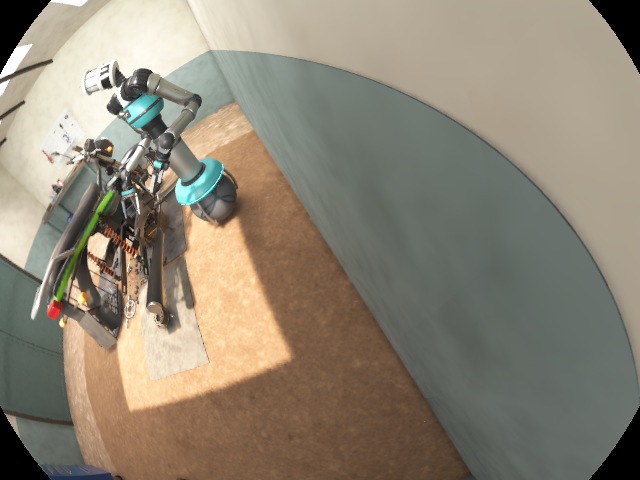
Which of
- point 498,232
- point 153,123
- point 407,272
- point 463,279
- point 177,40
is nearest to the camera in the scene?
point 498,232

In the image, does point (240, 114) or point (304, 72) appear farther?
point (240, 114)

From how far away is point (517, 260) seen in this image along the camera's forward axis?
0.089 m

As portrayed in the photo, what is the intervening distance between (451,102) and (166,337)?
161.4 cm

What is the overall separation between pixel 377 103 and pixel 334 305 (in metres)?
0.949

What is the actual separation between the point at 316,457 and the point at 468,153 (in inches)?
46.33

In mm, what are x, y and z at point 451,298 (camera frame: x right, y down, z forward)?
(135, 60, 190)

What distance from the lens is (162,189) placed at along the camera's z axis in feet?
6.278

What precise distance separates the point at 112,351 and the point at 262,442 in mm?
1571

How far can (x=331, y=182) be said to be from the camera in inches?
16.00

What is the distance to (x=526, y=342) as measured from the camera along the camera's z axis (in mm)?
94

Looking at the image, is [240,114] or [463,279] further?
[240,114]

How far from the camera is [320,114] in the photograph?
0.256 m

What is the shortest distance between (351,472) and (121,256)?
5.966 ft

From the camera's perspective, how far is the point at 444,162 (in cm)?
11.6

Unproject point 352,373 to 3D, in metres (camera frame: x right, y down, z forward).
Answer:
(0.143, 0.586, 0.822)

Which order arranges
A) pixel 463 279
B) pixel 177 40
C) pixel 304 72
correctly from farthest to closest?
pixel 177 40
pixel 304 72
pixel 463 279

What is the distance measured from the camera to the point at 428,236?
0.183 m

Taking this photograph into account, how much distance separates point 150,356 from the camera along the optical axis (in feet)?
3.329

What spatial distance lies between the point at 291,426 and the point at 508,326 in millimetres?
1047

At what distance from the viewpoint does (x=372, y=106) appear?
14.9 cm

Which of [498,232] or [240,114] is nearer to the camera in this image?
[498,232]

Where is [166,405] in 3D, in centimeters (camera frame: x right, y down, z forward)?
(-96.9, 104.5, 83.8)
